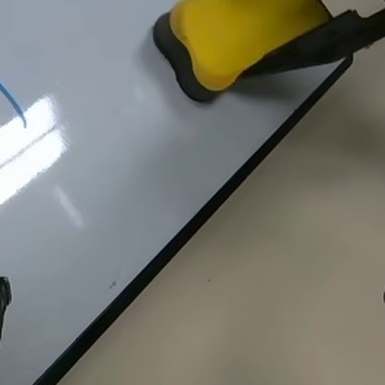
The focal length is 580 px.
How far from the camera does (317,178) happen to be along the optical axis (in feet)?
0.823

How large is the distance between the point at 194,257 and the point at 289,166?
0.223 ft

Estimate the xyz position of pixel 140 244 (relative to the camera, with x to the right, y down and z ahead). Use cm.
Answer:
(-1.8, 1.8, 19.4)

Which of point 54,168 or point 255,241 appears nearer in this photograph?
point 54,168

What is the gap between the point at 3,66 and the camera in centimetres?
18.5

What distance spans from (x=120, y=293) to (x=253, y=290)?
1.94 inches

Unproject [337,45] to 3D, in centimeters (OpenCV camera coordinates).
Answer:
(5.5, -5.5, 23.0)

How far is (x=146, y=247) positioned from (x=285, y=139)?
0.095m

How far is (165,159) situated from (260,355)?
77 mm

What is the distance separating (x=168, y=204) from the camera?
0.678ft

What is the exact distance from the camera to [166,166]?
0.212 meters

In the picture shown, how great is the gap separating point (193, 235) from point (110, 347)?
0.057 meters

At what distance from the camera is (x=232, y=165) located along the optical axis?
0.234 meters

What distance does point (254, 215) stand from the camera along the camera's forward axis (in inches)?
8.98

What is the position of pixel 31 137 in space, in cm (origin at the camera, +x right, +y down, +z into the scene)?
(-5.1, -1.7, 18.2)

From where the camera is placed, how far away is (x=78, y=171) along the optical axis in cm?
18.9

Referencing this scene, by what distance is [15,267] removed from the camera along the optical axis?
0.163 m

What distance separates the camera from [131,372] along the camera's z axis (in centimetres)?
16.9

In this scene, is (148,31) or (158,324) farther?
(148,31)

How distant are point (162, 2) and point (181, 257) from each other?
0.349 feet

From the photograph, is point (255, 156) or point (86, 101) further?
point (255, 156)
